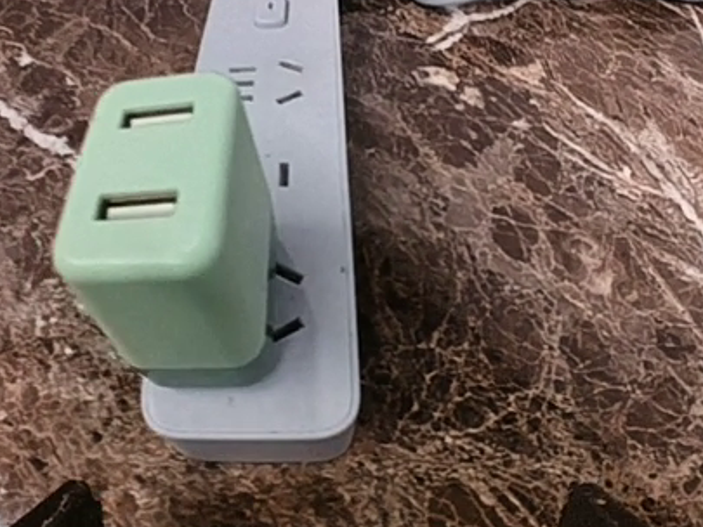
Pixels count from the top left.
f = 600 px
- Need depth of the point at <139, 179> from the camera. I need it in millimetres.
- approx. 81 millimetres
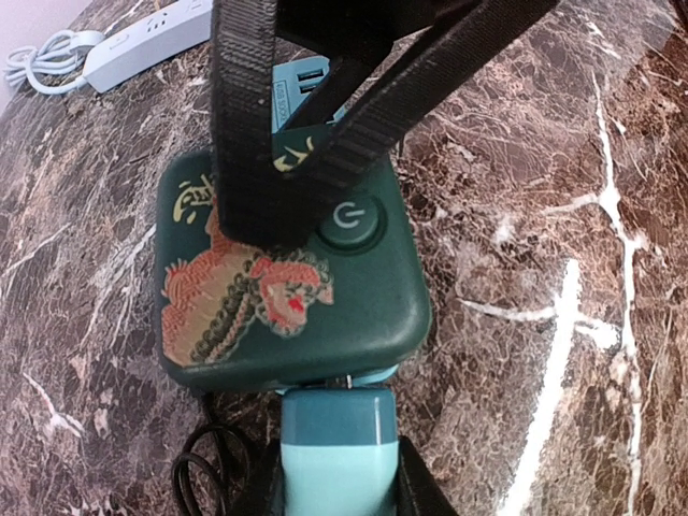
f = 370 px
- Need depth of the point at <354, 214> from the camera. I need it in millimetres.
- approx. 69 millimetres
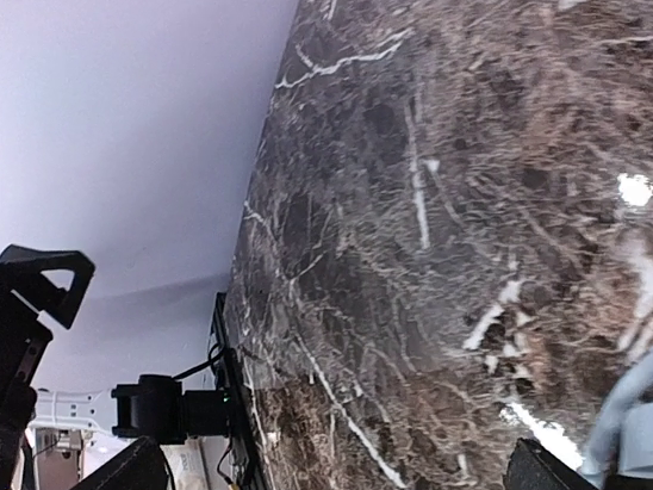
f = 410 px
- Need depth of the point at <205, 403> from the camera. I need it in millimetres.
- approx. 476 millimetres
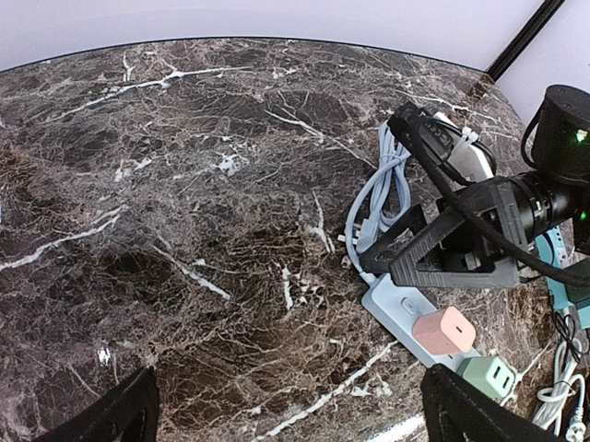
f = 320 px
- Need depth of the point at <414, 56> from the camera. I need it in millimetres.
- approx. 554 millimetres
